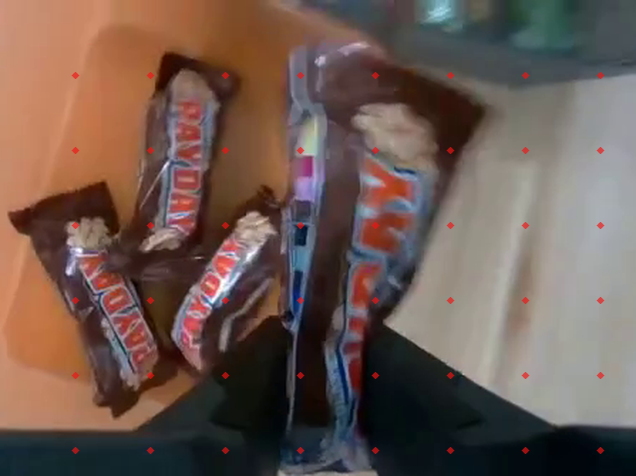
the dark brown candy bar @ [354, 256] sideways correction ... 4 mm to the right
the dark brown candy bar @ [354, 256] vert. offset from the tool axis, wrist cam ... 26 mm up
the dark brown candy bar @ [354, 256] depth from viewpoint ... 88 mm
